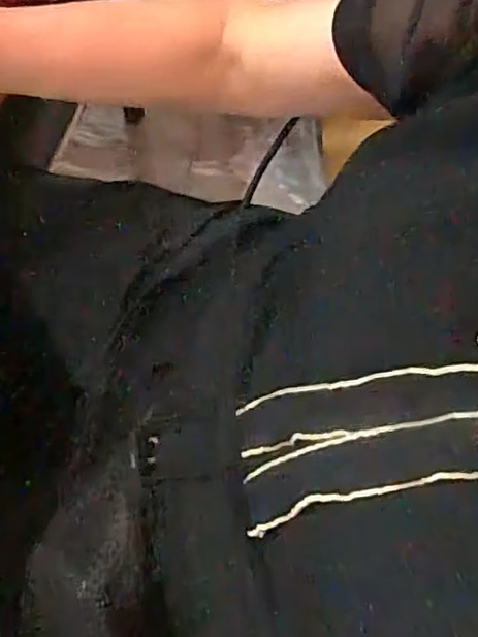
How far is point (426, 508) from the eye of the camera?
0.955 ft

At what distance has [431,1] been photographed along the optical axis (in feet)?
0.828

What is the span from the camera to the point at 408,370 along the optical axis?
0.720ft

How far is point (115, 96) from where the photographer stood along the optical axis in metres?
0.386

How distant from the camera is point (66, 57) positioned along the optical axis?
35.8 centimetres

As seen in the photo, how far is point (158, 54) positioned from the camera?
1.207 ft

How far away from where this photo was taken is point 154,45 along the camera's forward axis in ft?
1.192
